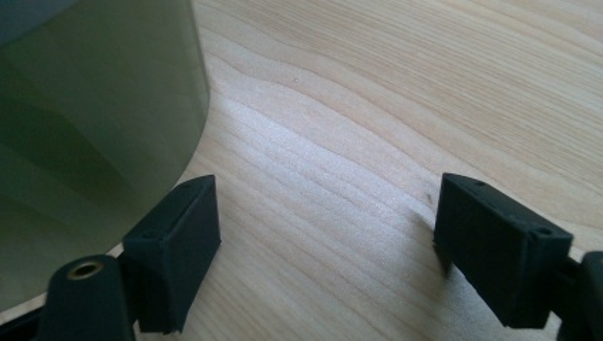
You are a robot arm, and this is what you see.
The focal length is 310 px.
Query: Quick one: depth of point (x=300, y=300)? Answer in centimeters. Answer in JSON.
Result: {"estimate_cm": 9.2}
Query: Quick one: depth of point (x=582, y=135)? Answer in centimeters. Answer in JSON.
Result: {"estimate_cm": 12.2}
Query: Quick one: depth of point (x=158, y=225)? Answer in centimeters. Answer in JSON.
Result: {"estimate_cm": 6.3}
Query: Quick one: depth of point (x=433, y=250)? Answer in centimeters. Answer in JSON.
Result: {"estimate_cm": 10.0}
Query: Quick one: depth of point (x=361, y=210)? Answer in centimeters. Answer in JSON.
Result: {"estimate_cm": 10.7}
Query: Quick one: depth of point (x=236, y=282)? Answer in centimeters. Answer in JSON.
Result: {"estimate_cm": 9.5}
